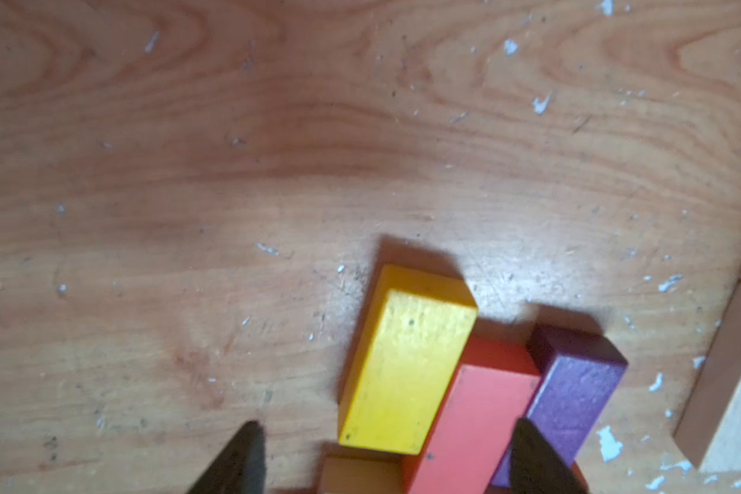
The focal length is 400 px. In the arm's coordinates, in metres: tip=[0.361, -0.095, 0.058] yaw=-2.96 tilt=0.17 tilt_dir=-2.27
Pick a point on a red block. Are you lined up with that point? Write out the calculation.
Red block: pixel (477, 424)
Spot straight below the gripper: (374, 355)
Gap right in the image ≈ 0.035 m
Gap up in the image ≈ -0.031 m
Image right, in the arm's axes = (cos(yaw), sin(yaw)) = (cos(-2.96), sin(-2.96)) = (-0.984, -0.181)
Image up, in the arm's axes = (-sin(yaw), cos(yaw)) = (0.181, -0.984)
Move = gap right × image right + gap up × image up = 0.035 × (-0.984, -0.181) + (-0.031) × (0.181, -0.984) = (-0.040, 0.024) m
Target = tip + move = (0.361, -0.095) + (-0.040, 0.024) = (0.321, -0.071) m
Length of the move = √((-0.040)² + 0.024²) = 0.047 m
Lined up (within 0.02 m)? 0.047 ≥ 0.02, so no
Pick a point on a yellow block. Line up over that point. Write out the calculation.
Yellow block: pixel (404, 363)
Spot straight below the gripper: (374, 355)
Gap right in the image ≈ 0.010 m
Gap up in the image ≈ -0.003 m
Image right, in the arm's axes = (cos(yaw), sin(yaw)) = (cos(-2.96), sin(-2.96)) = (-0.984, -0.181)
Image up, in the arm's axes = (-sin(yaw), cos(yaw)) = (0.181, -0.984)
Move = gap right × image right + gap up × image up = 0.010 × (-0.984, -0.181) + (-0.003) × (0.181, -0.984) = (-0.010, 0.001) m
Target = tip + move = (0.361, -0.095) + (-0.010, 0.001) = (0.351, -0.094) m
Length of the move = √((-0.010)² + 0.001²) = 0.010 m
Lined up to begin with (within 0.02 m)? 0.010 < 0.02, so yes
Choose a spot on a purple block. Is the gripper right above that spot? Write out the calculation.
Purple block: pixel (571, 394)
Spot straight below the gripper: (374, 355)
Gap right in the image ≈ 0.067 m
Gap up in the image ≈ -0.021 m
Image right, in the arm's axes = (cos(yaw), sin(yaw)) = (cos(-2.96), sin(-2.96)) = (-0.984, -0.181)
Image up, in the arm's axes = (-sin(yaw), cos(yaw)) = (0.181, -0.984)
Move = gap right × image right + gap up × image up = 0.067 × (-0.984, -0.181) + (-0.021) × (0.181, -0.984) = (-0.070, 0.009) m
Target = tip + move = (0.361, -0.095) + (-0.070, 0.009) = (0.291, -0.086) m
Length of the move = √((-0.070)² + 0.009²) = 0.071 m
Lined up (within 0.02 m)? 0.071 ≥ 0.02, so no
